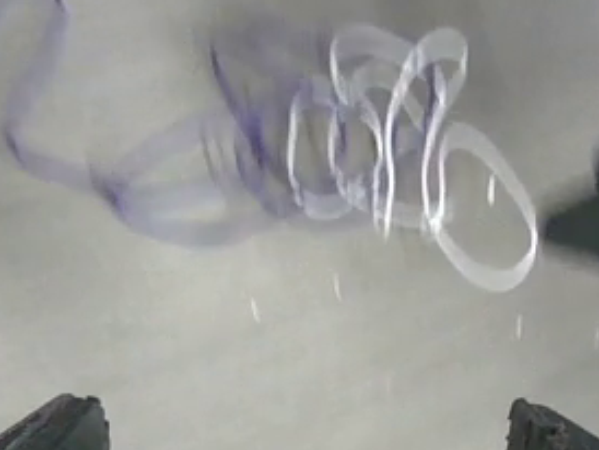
**Estimate how far from the lens pixel (578, 448) is.**
0.113 m

**Estimate how far from the lens pixel (90, 129) is.**
0.277 m

**Estimate how far from the lens pixel (259, 302) is.**
0.310 m

**Estimate how far from the lens pixel (285, 208) is.**
0.312 m

**Estimate how far from the lens pixel (180, 333) is.**
0.297 m

**Estimate how far from the lens pixel (318, 442) is.**
0.327 m

**How far away from the viewer does pixel (16, 66) sit?**
0.266 m

